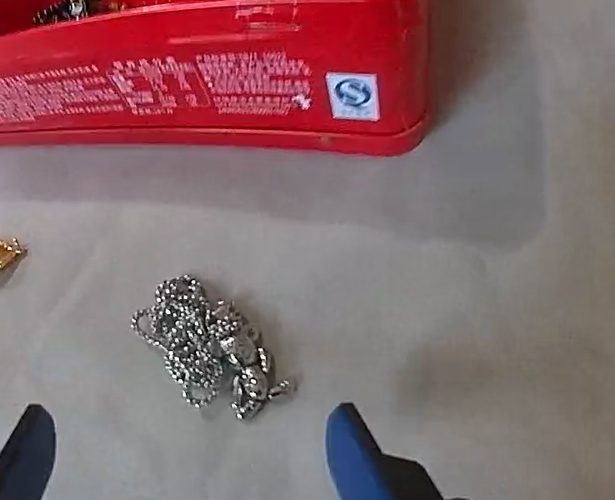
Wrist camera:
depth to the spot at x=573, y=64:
188 millimeters
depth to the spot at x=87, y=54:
152 millimeters
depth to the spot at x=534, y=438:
130 millimeters
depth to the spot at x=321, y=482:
132 millimeters
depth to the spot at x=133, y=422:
146 millimeters
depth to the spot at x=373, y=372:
145 millimeters
